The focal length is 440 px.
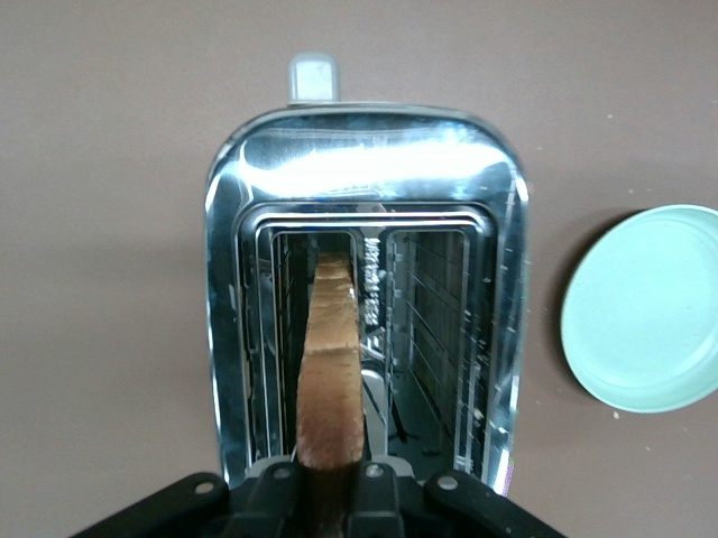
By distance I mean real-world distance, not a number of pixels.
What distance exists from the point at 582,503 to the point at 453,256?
15.68 inches

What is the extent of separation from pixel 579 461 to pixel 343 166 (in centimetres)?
42.6

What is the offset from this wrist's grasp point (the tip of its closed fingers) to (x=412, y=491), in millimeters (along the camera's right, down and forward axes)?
(24, -4, -49)

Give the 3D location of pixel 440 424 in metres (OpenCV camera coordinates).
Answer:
(0.045, 0.088, 0.254)

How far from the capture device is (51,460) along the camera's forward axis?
39.1cm

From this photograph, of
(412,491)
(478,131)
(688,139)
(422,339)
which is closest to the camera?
(412,491)

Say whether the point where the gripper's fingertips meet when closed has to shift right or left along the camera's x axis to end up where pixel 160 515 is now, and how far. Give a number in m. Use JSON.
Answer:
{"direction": "left", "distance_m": 0.036}

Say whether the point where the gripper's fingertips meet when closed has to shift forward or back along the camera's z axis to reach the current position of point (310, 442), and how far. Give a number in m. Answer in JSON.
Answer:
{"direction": "back", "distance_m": 0.049}

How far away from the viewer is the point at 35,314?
1.192ft

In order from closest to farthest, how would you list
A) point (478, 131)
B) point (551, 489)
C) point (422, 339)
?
point (478, 131), point (422, 339), point (551, 489)

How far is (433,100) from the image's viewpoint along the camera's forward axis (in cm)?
36.1

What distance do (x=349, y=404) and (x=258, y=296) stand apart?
91 mm

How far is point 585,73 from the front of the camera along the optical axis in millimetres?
368

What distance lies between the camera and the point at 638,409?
41.1 centimetres

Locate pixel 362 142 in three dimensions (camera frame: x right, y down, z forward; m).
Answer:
(0.000, -0.056, 0.185)

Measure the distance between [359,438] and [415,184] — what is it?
0.113 m

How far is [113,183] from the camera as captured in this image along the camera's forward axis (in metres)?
0.348

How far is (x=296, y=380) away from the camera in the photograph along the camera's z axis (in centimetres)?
21.0

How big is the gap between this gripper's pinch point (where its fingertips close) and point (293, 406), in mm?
51

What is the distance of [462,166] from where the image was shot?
0.191 metres

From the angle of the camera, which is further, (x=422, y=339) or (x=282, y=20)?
(x=282, y=20)

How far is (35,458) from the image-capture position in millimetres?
390

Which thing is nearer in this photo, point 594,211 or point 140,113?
point 140,113

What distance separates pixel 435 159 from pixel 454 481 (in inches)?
5.10

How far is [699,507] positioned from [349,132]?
1.872ft

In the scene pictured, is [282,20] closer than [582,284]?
Yes

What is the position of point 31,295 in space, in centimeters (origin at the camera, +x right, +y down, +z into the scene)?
(-27.6, 1.8, 36.0)
